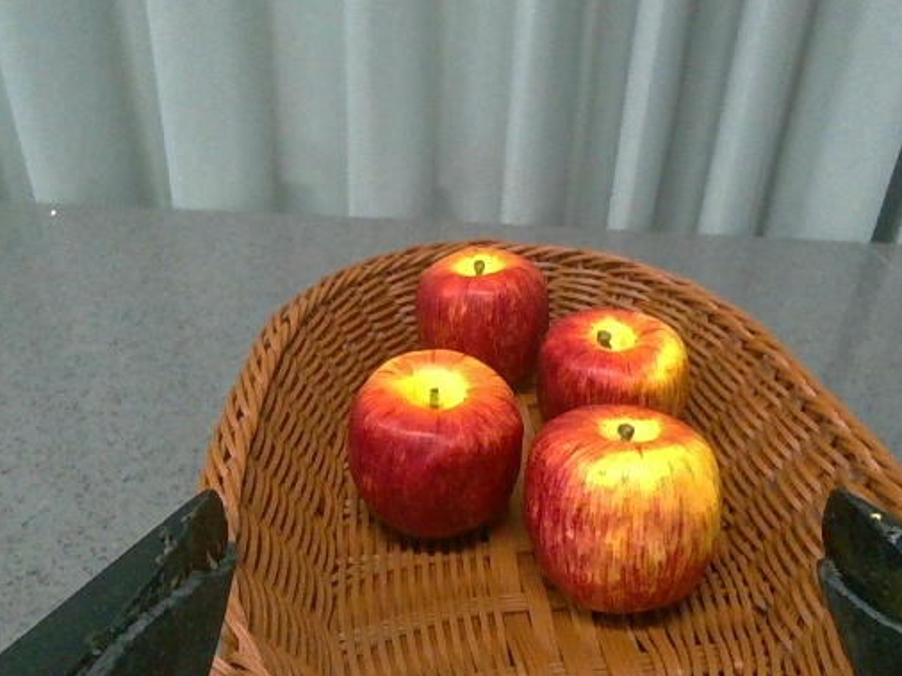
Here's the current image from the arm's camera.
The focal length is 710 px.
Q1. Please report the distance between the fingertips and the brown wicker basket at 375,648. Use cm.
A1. 16.5 centimetres in a straight line.

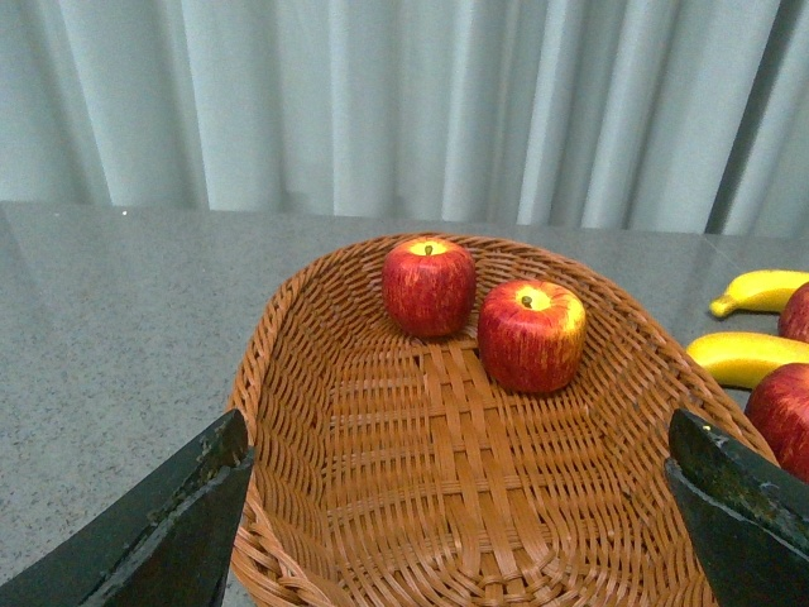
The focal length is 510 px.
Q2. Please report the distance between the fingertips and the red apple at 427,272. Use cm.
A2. 24.2 centimetres in a straight line.

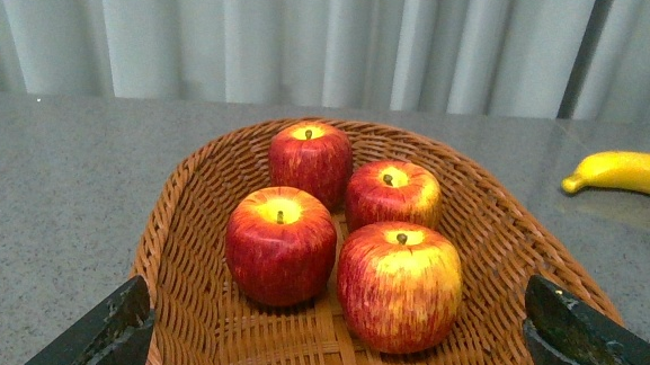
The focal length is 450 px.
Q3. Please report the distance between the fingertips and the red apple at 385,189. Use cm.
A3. 21.2 centimetres in a straight line.

